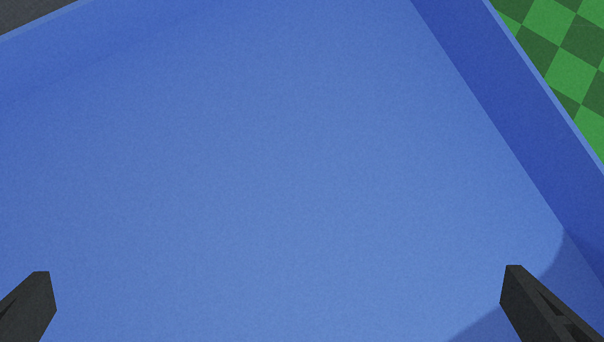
**How much is the distance from the bin at <289, 172> to the point at <458, 74>?**
0.122 meters.

**Please estimate how far the point at <114, 72> lies from the point at <150, 258>.**
0.108 meters.

**Does the gap between the lens and the point at <458, 74> exceed 0.2 meters? Reply YES or NO.**
YES.

**Please determine how far apart the point at <59, 162> and the point at <451, 127> are.**
0.225 meters.

**Calculate the distance from the point at <526, 189> to the point at <424, 7>.**
0.125 meters.

**what is distance of the point at <114, 72> to the camera**
0.311 meters.

**From this vantage point, how far off is the bin at <289, 172>?**
0.310 meters.

